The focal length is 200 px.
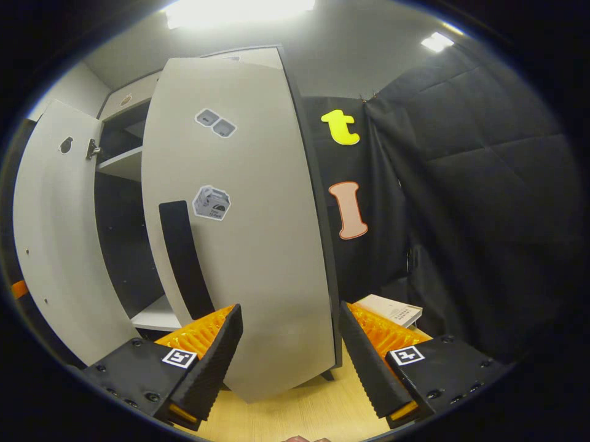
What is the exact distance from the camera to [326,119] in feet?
3.171

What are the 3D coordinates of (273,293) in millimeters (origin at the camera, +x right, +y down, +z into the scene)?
(-33, 128, 284)

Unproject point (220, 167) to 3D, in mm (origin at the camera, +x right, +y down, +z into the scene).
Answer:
(-106, -87, 256)

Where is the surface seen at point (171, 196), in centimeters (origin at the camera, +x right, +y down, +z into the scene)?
(-16.7, -3.9, 22.7)

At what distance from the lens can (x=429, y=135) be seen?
638mm

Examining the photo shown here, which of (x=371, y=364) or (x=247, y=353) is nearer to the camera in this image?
(x=371, y=364)

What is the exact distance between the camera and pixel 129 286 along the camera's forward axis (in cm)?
34.3

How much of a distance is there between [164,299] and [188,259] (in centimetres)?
40.0

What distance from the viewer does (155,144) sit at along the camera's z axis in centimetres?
21.2

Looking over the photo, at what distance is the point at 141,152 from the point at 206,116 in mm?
212

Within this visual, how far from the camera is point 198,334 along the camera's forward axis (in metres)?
0.087

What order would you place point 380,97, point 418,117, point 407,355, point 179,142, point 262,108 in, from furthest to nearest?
point 380,97
point 418,117
point 262,108
point 179,142
point 407,355

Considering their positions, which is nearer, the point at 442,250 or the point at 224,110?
the point at 224,110

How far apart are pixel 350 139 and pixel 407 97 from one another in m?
0.445

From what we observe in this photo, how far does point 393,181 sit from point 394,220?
242 millimetres

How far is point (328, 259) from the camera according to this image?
1.048 ft

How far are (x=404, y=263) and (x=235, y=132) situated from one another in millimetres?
1068

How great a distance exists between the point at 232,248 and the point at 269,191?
0.108 m

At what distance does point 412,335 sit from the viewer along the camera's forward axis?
79 mm

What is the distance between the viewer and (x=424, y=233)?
33.36 inches

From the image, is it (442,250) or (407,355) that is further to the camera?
(442,250)

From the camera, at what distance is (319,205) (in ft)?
1.032

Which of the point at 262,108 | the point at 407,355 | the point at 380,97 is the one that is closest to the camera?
the point at 407,355
